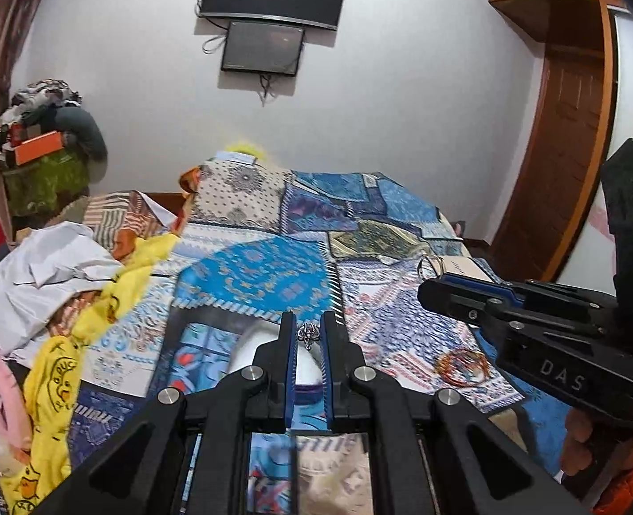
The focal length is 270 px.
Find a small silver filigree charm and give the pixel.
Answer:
(308, 333)

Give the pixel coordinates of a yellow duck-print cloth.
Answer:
(57,374)

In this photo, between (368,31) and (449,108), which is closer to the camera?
(368,31)

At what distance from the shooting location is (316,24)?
39.95 inches

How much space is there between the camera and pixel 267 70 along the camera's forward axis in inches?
44.04

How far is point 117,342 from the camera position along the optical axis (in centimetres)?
25.4

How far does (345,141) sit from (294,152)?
302 millimetres

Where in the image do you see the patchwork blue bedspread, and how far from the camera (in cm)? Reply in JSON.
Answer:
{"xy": [255, 276], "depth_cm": 37.6}

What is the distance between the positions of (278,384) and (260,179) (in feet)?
2.156

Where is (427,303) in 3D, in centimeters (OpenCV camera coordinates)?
(6.4, 2.7, 14.8)

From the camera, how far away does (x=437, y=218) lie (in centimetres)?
84.4

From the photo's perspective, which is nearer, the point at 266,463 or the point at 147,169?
the point at 266,463

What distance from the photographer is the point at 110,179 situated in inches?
50.09

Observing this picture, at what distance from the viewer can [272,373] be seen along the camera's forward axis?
8.2cm

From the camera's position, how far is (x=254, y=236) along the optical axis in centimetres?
59.5

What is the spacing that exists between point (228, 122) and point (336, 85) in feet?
2.062

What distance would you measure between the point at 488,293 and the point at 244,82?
149.3cm

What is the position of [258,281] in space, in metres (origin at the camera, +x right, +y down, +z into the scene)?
(-0.080, 0.033, 0.373)

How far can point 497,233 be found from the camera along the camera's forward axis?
1968mm

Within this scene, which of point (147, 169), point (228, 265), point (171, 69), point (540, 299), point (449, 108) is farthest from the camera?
point (449, 108)
